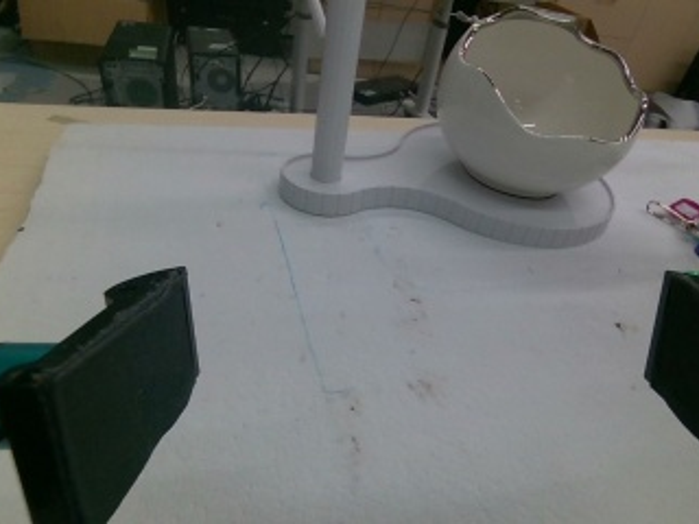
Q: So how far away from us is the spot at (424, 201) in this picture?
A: 31.4 centimetres
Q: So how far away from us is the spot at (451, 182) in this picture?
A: 32.6 centimetres
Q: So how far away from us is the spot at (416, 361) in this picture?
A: 21.6 centimetres
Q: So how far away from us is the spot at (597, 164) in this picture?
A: 28.4 centimetres
